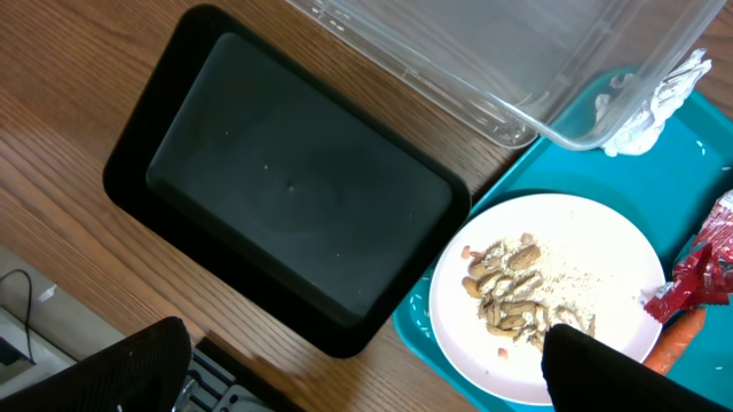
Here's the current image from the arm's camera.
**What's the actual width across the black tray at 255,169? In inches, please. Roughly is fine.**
roughly 11 inches

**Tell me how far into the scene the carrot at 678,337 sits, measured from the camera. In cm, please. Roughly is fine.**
About 30 centimetres from the camera.

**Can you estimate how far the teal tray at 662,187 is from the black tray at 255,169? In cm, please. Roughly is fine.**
Best guess: 34 centimetres.

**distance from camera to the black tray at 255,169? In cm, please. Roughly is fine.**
Approximately 34 centimetres.

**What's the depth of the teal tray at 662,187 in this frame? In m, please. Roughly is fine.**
0.30 metres.

